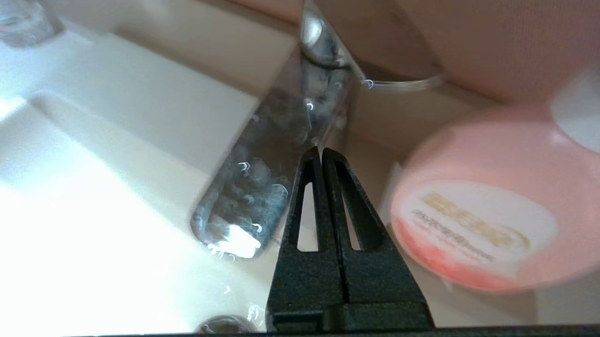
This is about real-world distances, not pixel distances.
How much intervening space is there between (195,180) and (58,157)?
196mm

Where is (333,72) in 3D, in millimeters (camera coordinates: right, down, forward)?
(19, -58, 180)

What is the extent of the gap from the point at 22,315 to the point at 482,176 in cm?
41.4

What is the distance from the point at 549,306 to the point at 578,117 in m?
0.171

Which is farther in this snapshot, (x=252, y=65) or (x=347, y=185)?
(x=252, y=65)

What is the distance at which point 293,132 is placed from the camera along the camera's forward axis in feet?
0.508

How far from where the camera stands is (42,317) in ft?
0.967

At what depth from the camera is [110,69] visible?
342 millimetres

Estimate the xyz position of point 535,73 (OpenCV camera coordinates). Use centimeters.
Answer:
(14.4, -5.9, 18.3)

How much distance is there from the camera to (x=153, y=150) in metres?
0.285

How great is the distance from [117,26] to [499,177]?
1.417ft

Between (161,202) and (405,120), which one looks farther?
(161,202)

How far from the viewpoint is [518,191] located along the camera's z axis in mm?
134

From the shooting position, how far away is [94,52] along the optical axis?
35.6 cm

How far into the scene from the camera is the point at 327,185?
0.107 metres

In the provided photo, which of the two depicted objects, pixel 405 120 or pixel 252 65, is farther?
pixel 252 65

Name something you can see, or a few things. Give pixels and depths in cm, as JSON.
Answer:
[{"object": "pink soap bottle", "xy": [483, 211], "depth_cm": 15.2}, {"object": "chrome faucet", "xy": [281, 172], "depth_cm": 14.2}]

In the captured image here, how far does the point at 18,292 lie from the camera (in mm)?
300
